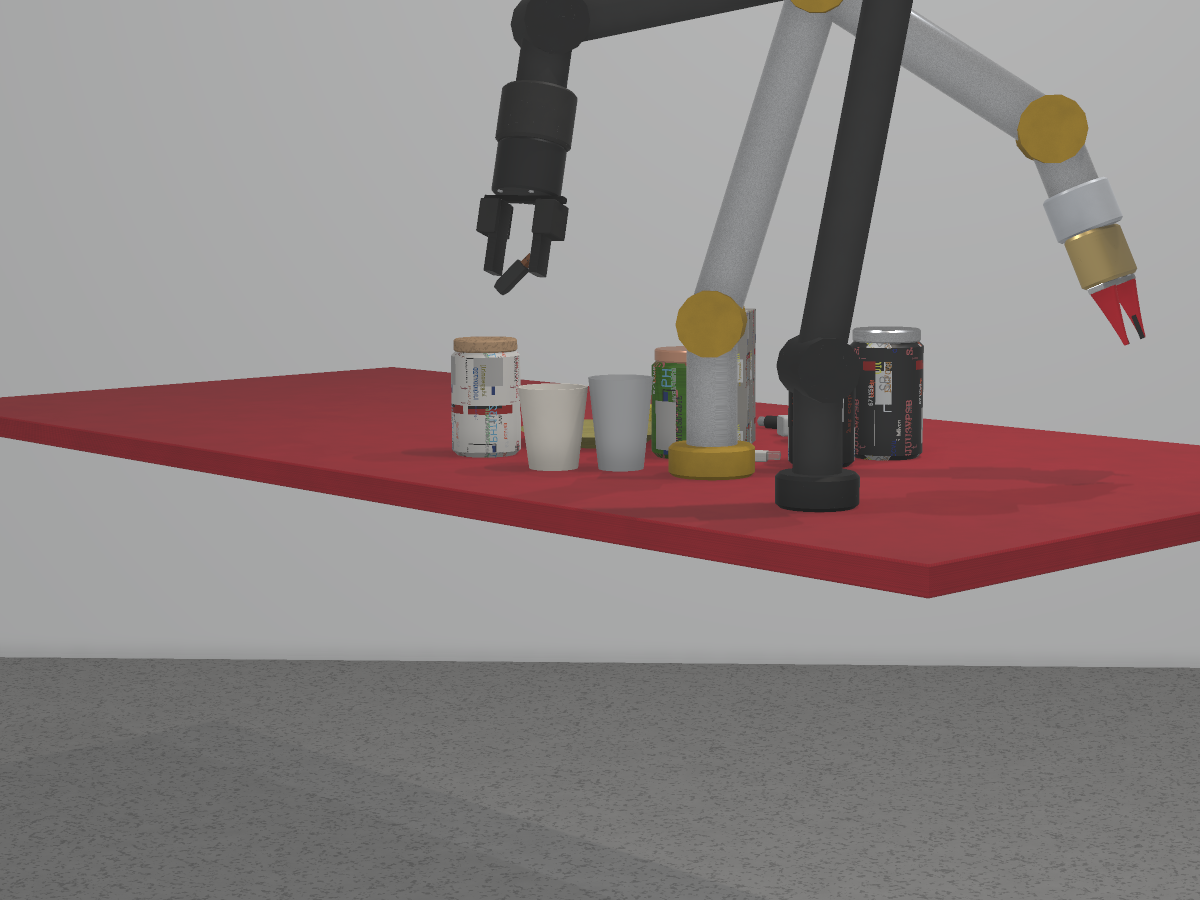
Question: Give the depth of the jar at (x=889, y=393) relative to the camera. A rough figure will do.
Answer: It's 2.5 m away.

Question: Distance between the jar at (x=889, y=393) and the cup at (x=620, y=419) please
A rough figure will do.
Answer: Around 0.3 m, point to point.

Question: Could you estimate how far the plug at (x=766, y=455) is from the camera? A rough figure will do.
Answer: 2.5 m from the camera.

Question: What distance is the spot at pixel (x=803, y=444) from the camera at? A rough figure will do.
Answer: Estimated at 2.2 m.

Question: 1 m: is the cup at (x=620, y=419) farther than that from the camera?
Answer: Yes

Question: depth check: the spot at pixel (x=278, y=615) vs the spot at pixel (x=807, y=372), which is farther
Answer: The spot at pixel (x=278, y=615) is the more distant one.

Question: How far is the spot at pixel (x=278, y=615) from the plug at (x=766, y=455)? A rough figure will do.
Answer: They're about 2.8 m apart.

